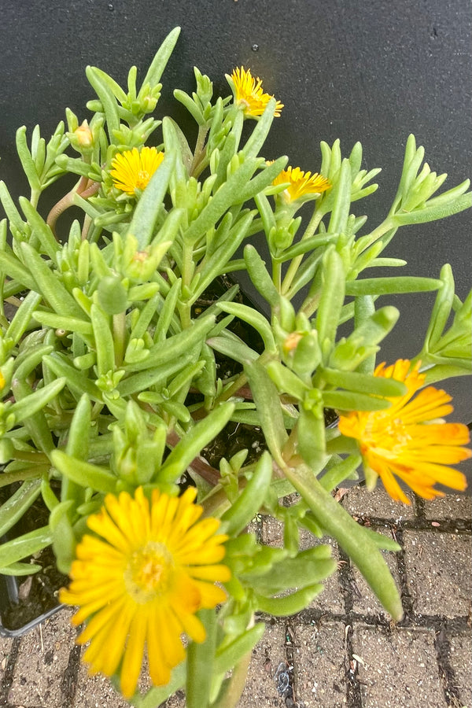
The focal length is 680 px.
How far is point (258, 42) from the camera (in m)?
0.248
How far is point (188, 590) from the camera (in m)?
0.140
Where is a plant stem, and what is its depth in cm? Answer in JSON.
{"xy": [300, 258], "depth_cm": 22.5}
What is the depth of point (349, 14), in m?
0.236
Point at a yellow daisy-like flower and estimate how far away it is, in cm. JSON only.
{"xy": [145, 583], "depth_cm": 14.5}
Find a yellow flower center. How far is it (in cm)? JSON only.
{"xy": [149, 572], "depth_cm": 14.4}
